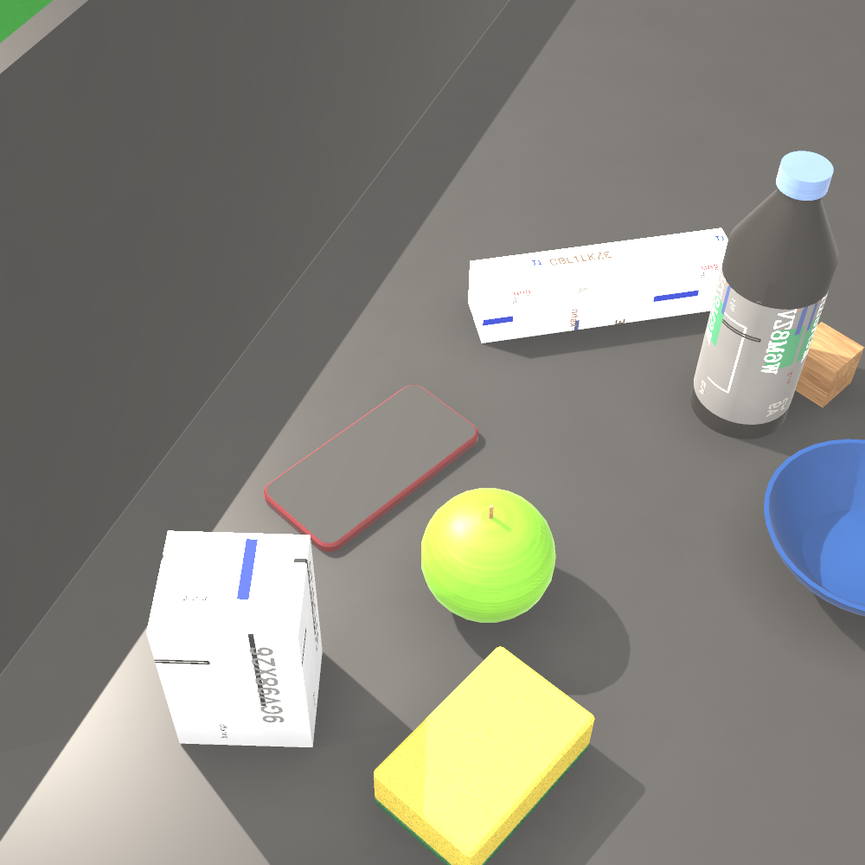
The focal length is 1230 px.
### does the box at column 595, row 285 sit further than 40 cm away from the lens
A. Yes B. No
A

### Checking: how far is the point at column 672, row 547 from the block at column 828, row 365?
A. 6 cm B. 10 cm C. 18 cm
C

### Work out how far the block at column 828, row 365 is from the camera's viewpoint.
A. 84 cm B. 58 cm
A

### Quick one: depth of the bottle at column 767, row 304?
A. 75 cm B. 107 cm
A

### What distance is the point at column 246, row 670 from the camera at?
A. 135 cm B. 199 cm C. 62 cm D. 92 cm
C

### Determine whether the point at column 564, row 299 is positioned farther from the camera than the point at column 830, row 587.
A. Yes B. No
A

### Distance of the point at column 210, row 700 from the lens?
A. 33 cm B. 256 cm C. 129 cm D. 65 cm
D

